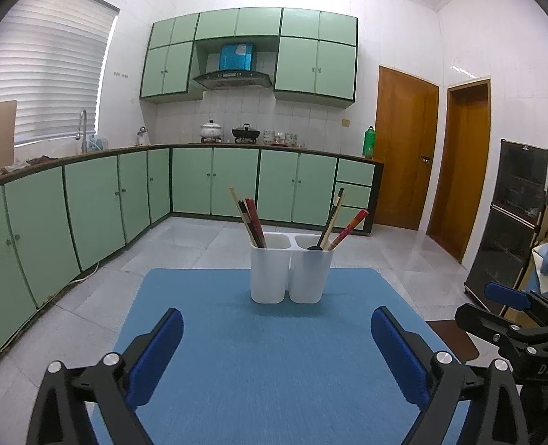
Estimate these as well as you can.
[INFO] the blue woven mat seen at (277, 383) range from camera: 0.27m
[INFO] camera depth of the point at (397, 168): 2.53m
[INFO] deeper object, the point at (117, 167) vs the white plastic two-compartment holder seen at (290, 272): the point at (117, 167)
[INFO] depth at the point at (226, 252): 1.73m
[INFO] camera depth of the point at (246, 124): 2.31m
[INFO] spatial distance the blue woven mat seen at (277, 383) to the white plastic two-compartment holder seen at (290, 272): 0.21m
[INFO] true distance the point at (246, 124) to the point at (151, 137): 1.26m
